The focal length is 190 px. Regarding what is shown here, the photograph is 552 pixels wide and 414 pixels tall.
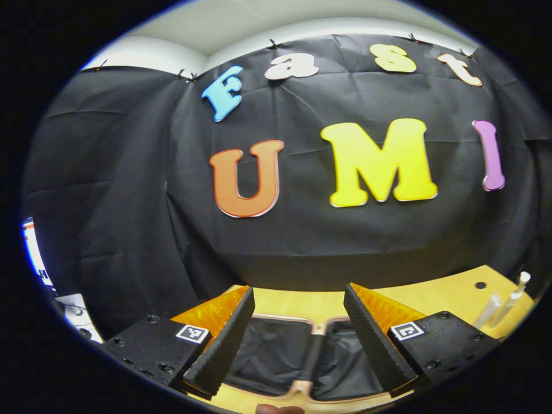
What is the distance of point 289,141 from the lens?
0.55 meters

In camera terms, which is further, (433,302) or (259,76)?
(259,76)

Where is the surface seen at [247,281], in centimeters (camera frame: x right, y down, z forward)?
(-12.1, 33.2, 66.4)

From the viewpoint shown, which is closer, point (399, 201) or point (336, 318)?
point (336, 318)

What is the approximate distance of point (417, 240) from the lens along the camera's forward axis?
404mm

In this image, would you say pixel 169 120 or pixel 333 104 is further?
pixel 169 120

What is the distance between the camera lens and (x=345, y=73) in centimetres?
45.5

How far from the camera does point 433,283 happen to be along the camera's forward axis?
0.39 meters

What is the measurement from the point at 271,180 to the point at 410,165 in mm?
431

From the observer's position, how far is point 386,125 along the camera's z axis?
1.400ft

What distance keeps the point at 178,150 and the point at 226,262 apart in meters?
0.59

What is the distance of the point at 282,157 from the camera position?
565 mm

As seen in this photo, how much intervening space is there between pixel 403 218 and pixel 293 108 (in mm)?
535

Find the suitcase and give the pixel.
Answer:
(271,351)

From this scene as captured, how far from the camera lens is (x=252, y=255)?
2.043 feet

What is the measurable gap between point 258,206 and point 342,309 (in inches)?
17.81

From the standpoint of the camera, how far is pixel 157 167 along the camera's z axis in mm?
672

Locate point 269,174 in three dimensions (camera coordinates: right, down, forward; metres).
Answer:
(-0.023, -0.119, 0.583)
